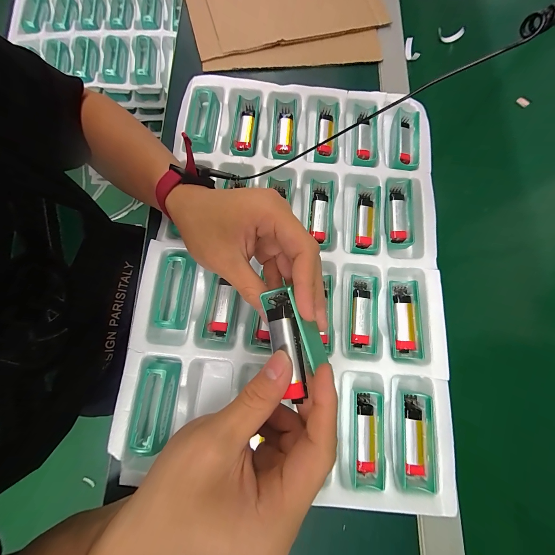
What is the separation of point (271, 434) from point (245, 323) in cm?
11.0

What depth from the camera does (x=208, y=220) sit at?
165mm

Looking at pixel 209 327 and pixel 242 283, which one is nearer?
pixel 242 283

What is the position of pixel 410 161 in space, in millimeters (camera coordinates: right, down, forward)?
(163, -143, 302)

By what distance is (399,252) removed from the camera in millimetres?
292

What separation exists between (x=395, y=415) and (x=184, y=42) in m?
0.573

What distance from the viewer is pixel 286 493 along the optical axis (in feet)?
0.365

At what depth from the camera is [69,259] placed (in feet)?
0.854

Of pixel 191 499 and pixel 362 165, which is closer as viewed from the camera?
pixel 191 499

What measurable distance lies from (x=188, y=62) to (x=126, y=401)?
1.574 ft

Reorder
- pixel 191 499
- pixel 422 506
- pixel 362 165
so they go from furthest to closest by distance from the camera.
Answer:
pixel 362 165 > pixel 422 506 > pixel 191 499

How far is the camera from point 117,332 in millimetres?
321

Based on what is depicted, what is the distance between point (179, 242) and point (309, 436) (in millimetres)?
228

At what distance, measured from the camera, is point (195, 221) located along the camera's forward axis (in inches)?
6.64

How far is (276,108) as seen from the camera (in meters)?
0.314

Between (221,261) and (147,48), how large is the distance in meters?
0.486

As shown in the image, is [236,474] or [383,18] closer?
[236,474]

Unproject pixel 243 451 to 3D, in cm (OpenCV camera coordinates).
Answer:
(-1.8, 9.1, 12.9)

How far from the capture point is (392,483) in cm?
22.3

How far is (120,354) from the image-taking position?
12.88 inches

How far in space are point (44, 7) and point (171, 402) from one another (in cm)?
69.7

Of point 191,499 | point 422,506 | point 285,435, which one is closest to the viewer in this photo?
point 191,499

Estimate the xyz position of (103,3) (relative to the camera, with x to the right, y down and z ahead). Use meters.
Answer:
(-0.307, -0.483, 0.435)
